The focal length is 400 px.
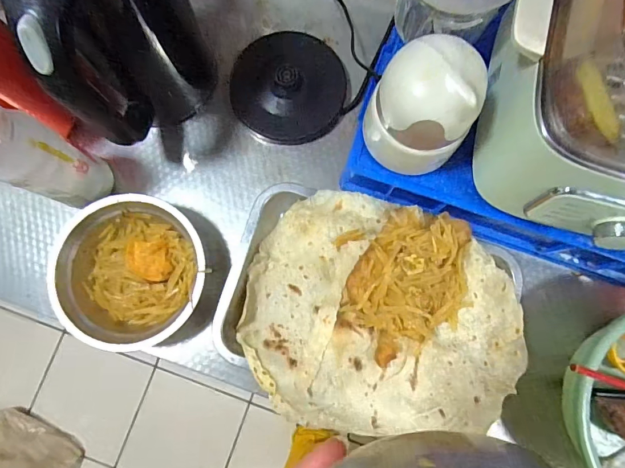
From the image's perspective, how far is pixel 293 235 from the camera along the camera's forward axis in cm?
47.7

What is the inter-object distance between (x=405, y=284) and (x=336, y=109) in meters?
0.238

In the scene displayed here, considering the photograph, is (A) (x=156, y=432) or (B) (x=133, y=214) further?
(A) (x=156, y=432)

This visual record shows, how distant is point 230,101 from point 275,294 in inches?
9.94

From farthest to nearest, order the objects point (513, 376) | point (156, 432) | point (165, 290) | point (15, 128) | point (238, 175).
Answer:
point (156, 432) → point (238, 175) → point (165, 290) → point (513, 376) → point (15, 128)

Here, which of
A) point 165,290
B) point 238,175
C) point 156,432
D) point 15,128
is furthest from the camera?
point 156,432

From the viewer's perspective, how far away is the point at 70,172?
41.0 cm

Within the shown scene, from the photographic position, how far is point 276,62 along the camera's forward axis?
492mm

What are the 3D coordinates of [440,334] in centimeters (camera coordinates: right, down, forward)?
(14.1, 11.1, 43.6)

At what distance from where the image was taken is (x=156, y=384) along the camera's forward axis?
3.981ft

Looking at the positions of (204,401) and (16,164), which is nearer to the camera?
(16,164)

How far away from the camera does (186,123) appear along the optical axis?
505 mm

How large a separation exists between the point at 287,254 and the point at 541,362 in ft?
1.133

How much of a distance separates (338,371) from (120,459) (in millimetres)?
1138

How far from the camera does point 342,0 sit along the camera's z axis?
0.532 meters

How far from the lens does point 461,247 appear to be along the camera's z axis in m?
0.423

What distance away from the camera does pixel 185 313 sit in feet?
1.376

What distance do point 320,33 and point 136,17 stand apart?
242 mm

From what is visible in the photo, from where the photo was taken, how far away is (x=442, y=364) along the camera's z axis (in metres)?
0.418

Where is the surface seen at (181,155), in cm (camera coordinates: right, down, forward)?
(-16.6, -10.0, 50.1)

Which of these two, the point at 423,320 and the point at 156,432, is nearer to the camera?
the point at 423,320

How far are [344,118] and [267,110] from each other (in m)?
0.099

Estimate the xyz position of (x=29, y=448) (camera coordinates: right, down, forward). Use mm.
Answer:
(-773, 589, 1081)
